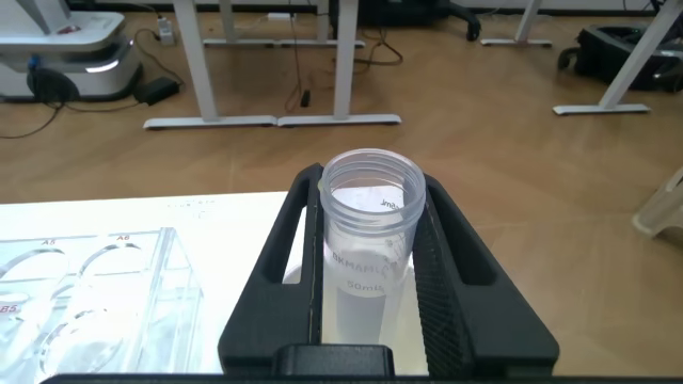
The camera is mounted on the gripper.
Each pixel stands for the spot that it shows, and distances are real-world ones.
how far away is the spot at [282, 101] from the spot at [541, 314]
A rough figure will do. 1.4 m
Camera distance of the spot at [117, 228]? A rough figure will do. 0.3 m
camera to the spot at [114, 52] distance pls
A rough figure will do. 1.7 m
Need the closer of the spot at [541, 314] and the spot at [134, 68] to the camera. the spot at [541, 314]
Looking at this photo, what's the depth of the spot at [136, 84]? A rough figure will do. 1.8 m
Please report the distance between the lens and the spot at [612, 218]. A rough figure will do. 1.3 m
